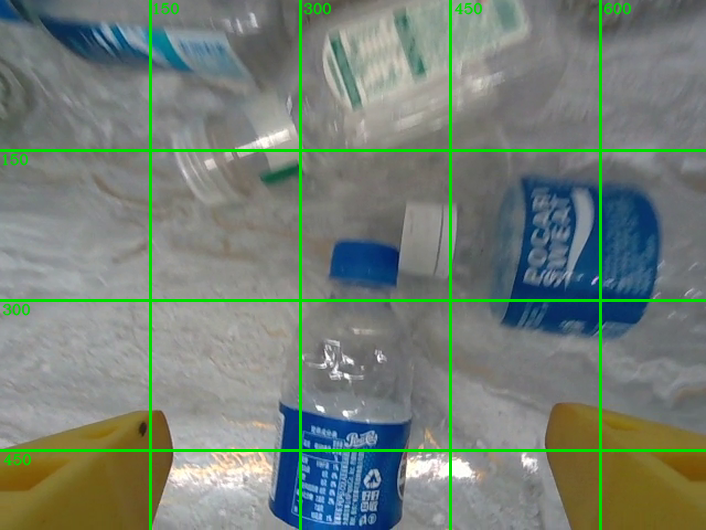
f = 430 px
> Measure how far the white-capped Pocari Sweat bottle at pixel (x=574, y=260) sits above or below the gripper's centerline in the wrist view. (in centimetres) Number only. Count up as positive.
1.1
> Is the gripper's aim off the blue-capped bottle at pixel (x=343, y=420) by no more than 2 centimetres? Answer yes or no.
No
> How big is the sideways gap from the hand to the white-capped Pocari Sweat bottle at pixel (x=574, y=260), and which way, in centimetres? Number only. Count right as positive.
7.4
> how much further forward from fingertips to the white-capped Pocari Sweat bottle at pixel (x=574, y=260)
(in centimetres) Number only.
6.3
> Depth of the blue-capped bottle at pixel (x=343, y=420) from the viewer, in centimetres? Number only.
15.9
